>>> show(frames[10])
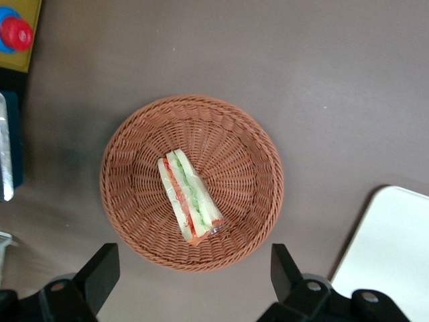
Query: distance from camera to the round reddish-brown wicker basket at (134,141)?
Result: Depth: 42.3 centimetres.
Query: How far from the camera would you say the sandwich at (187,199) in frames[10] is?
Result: Its depth is about 37.2 centimetres.
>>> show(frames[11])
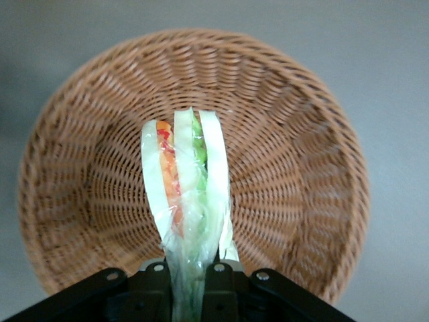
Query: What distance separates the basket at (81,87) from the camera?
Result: The depth is 20.3 centimetres.
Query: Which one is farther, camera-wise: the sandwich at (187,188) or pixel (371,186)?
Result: Pixel (371,186) is farther.
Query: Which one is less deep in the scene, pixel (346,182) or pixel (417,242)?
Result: That's pixel (346,182).
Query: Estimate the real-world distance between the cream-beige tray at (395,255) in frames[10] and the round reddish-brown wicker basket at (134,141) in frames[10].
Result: 51.4 centimetres or so.
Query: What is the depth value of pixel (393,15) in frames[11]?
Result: 25.3 centimetres, roughly.
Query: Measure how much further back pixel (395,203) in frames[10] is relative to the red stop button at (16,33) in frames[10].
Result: By about 10.7 centimetres.
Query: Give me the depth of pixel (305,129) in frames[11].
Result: 23.2 centimetres, roughly.
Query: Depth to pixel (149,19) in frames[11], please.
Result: Roughly 25.0 centimetres from the viewpoint.
